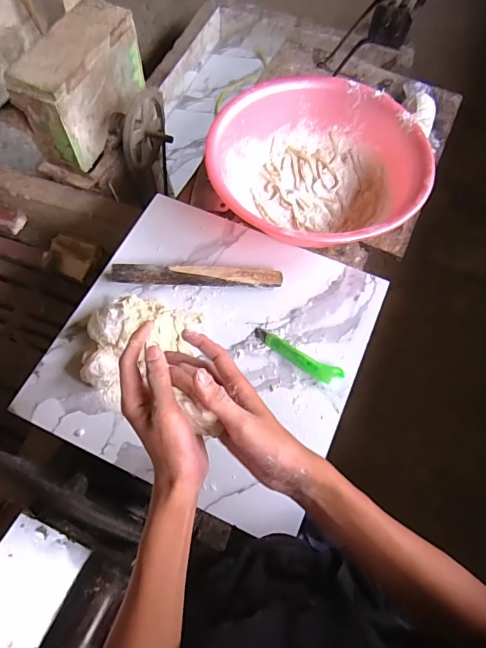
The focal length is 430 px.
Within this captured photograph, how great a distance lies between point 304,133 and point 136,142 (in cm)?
43.8

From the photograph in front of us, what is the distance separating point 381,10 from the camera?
2.489 ft

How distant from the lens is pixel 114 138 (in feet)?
3.768

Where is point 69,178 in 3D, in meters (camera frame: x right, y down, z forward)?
(-0.459, -0.384, 1.128)

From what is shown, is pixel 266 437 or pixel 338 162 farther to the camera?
pixel 338 162

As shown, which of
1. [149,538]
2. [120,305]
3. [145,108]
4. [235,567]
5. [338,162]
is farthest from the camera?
[145,108]

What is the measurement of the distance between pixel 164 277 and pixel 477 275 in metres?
1.602

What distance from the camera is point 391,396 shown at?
6.510 ft

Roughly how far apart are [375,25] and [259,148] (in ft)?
0.993

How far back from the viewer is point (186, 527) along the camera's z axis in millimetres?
372

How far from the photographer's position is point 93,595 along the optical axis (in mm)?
562

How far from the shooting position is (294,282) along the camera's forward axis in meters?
0.795

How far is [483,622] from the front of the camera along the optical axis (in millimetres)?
349

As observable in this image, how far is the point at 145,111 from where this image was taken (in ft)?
3.670

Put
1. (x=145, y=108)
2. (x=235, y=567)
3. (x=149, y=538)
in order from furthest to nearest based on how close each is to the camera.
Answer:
(x=145, y=108), (x=235, y=567), (x=149, y=538)

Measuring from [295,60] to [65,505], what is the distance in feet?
3.610

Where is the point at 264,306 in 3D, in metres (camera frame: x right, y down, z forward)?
(0.040, -0.032, 0.772)

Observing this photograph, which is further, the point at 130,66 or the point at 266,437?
the point at 130,66

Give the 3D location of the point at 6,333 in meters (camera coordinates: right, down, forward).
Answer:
(-0.631, 0.026, 1.139)

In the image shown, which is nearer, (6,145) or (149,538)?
(149,538)

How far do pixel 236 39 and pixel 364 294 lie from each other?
6.987ft

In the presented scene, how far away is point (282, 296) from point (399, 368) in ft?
4.589

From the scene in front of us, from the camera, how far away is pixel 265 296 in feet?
2.548
